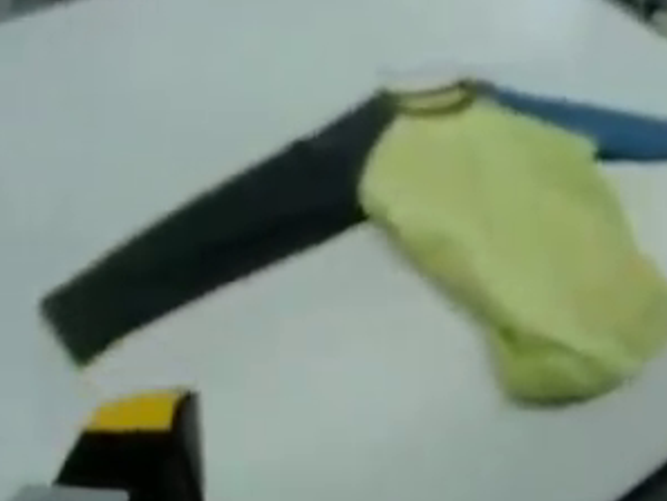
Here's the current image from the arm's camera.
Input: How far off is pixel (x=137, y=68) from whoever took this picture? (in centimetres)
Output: 65.8 cm
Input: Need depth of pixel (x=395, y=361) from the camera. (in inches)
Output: 14.0 in
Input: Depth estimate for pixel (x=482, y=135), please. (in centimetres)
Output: 53.9 cm
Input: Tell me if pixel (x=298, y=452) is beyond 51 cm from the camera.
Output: no
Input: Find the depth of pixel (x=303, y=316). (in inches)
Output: 15.2 in
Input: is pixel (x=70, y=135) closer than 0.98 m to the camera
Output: yes
